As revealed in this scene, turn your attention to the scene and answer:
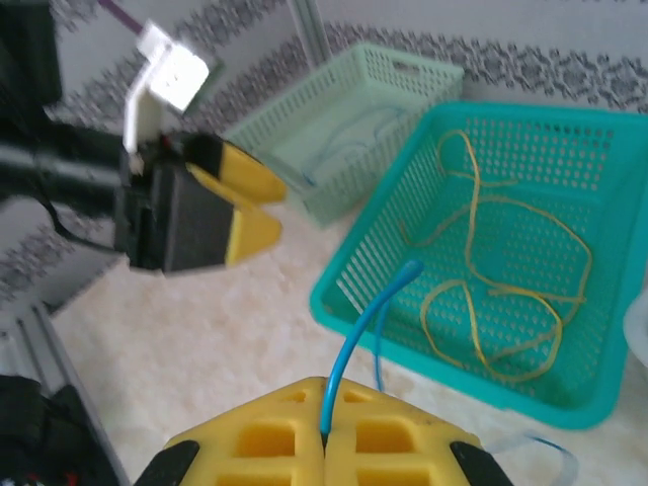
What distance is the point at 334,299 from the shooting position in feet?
1.37

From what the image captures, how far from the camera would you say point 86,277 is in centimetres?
73.7

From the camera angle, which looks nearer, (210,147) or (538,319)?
(210,147)

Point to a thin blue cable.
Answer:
(354,329)

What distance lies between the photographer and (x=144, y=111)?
9.37 inches

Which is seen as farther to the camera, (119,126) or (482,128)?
(119,126)

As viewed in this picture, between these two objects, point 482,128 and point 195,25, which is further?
point 195,25

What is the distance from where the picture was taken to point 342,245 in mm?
431

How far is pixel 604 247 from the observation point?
16.21 inches

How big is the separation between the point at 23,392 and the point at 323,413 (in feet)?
1.61

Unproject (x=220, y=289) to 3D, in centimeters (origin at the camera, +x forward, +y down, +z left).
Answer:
(58.9, 6.2, 15.4)

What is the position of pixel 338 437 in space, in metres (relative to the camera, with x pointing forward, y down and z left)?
(0.065, 0.031, -0.002)

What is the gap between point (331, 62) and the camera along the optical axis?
0.74 metres

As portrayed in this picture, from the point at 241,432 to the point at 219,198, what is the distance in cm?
15.9

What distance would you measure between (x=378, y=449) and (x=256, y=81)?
83.5cm

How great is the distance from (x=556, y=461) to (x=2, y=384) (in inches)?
21.44

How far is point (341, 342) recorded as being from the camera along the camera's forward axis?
478mm

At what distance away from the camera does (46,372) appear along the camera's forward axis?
589 millimetres
